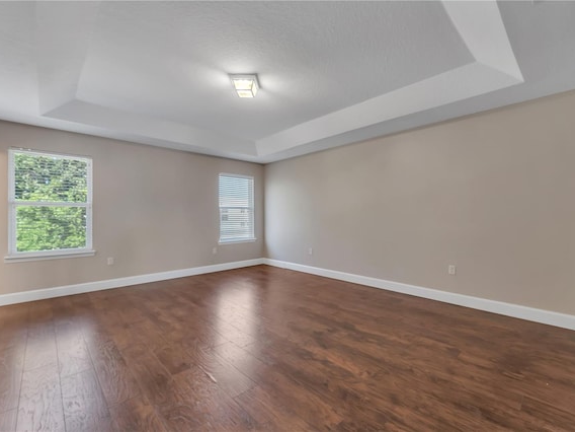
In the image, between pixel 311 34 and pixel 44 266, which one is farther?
pixel 44 266

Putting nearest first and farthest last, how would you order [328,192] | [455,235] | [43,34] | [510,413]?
[510,413], [43,34], [455,235], [328,192]

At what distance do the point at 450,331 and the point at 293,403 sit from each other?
6.24 ft

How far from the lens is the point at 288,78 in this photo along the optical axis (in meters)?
2.91

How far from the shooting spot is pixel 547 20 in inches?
68.7

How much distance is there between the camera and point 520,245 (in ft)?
9.64

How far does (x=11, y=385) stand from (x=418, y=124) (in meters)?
4.80

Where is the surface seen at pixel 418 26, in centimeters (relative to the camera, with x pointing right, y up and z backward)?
(104, 150, -206)

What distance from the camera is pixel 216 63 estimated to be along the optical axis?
2.58m

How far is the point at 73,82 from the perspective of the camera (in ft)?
9.37

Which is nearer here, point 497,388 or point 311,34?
point 497,388

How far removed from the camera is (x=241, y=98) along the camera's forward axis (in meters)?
3.43

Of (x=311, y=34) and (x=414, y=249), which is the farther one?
(x=414, y=249)

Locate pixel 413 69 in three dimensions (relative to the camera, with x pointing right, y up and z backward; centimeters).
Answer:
(132, 152, -270)

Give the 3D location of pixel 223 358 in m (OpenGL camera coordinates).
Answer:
(-0.53, -1.17, -2.20)

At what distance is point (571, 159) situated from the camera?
264cm

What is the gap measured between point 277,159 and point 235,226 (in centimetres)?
179

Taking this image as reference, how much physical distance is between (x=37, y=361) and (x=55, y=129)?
3288mm

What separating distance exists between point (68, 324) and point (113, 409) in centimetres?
190

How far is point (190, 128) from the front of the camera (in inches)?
179

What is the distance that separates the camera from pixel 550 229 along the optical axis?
276cm

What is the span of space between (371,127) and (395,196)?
1128mm

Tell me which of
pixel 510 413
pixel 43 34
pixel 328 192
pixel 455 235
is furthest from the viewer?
pixel 328 192
